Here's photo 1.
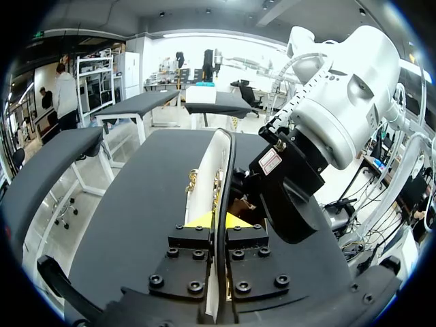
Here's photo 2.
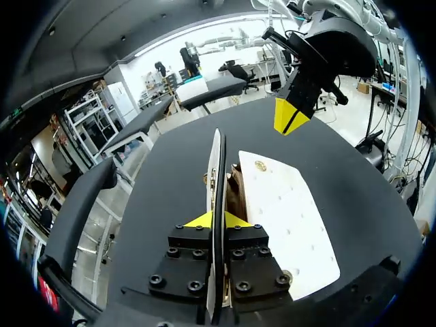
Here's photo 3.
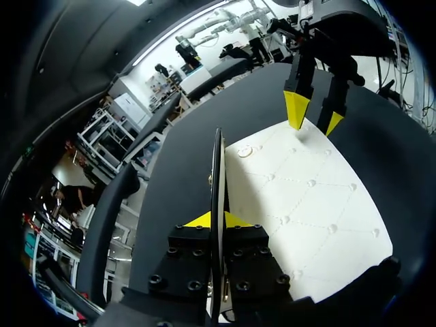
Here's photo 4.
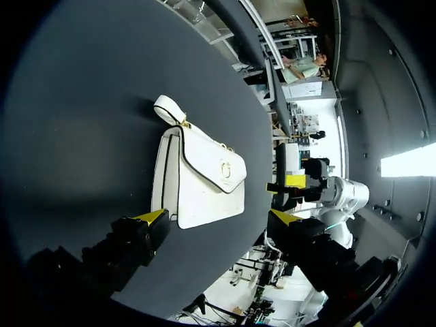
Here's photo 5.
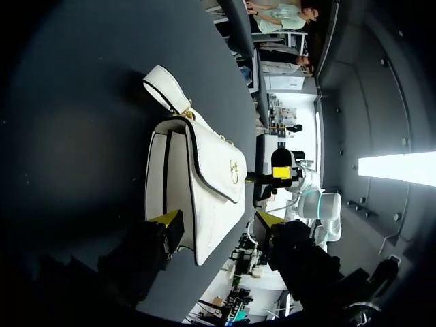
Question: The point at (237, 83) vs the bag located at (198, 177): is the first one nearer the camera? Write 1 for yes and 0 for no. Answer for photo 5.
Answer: 0

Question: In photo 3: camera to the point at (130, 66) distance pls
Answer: ~4.015 meters

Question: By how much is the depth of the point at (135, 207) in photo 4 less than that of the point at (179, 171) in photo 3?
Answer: 0.231 meters

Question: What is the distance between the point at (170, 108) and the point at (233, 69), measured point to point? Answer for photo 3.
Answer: ~0.998 meters

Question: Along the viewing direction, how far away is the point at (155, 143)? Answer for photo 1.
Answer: ~0.636 meters

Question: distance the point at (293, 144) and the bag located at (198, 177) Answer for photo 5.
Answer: ~5.814 meters

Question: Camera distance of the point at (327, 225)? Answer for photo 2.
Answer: ~0.174 meters

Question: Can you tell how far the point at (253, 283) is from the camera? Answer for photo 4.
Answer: ~2.071 meters

